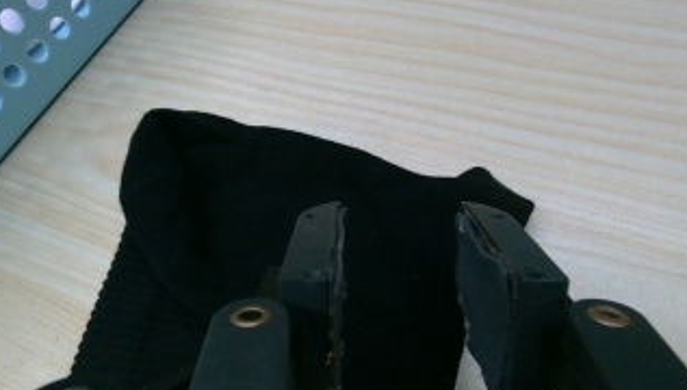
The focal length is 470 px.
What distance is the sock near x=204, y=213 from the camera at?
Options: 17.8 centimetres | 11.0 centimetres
17.8 centimetres
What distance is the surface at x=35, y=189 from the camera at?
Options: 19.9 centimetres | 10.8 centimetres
19.9 centimetres
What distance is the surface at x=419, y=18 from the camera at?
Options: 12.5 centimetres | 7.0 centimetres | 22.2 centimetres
22.2 centimetres
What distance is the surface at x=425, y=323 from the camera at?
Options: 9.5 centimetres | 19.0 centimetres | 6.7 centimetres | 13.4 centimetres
13.4 centimetres
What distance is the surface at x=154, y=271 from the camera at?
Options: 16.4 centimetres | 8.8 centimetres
16.4 centimetres
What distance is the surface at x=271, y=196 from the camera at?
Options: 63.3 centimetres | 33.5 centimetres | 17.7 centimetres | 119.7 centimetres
17.7 centimetres
